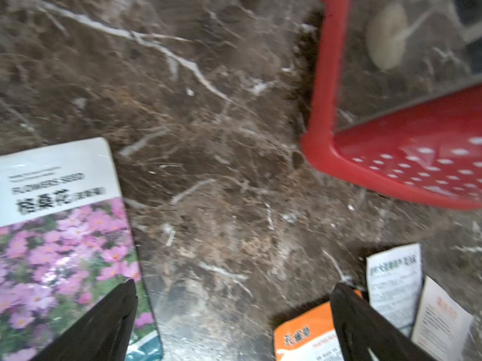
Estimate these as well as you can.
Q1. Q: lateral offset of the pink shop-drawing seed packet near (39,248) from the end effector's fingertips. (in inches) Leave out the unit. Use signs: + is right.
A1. -5.1

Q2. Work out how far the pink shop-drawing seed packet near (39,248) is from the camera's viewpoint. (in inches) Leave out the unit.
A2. 5.4

